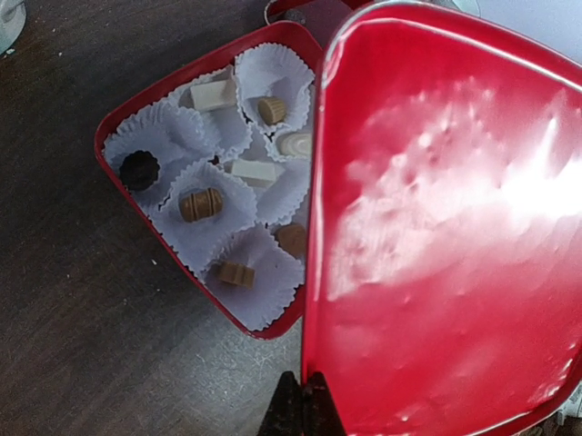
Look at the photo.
**Question:** From this vantage point, how far off is point (255, 164)?
[A] 0.23 m
[B] 0.16 m
**Answer:** A

**Question:** What's the depth of point (145, 232) in this frame?
[A] 0.21 m
[B] 0.42 m
**Answer:** A

**Question:** Camera distance of point (515, 209)?
[A] 0.11 m
[B] 0.07 m
[C] 0.05 m
[D] 0.03 m
**Answer:** A

**Question:** what is distance of point (179, 364) to the camera
[A] 0.80 m
[B] 0.34 m
[C] 0.22 m
[D] 0.52 m
**Answer:** C

**Question:** Out of point (409, 311) and point (79, 69), which one is the farther away?
[A] point (79, 69)
[B] point (409, 311)
**Answer:** A

**Question:** Find the depth of point (84, 412).
[A] 0.18 m
[B] 0.36 m
[C] 0.74 m
[D] 0.09 m
**Answer:** A

